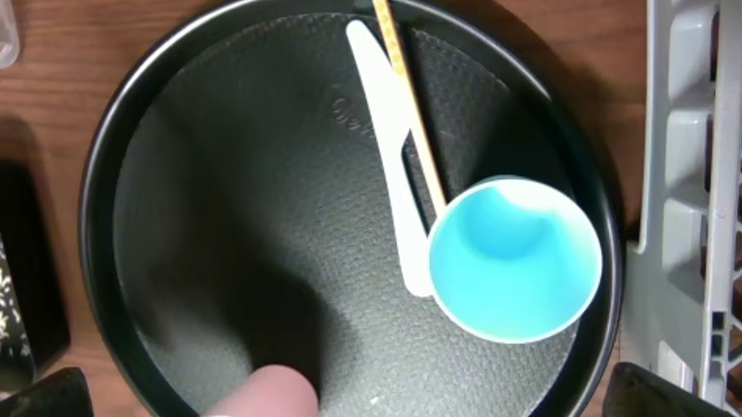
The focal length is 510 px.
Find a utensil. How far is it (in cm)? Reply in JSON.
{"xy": [385, 91], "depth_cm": 29.9}
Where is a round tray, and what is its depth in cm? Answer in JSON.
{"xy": [238, 249], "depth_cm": 35.7}
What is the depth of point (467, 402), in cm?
33.9
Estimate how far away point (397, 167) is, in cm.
30.8
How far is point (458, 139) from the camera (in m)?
0.302
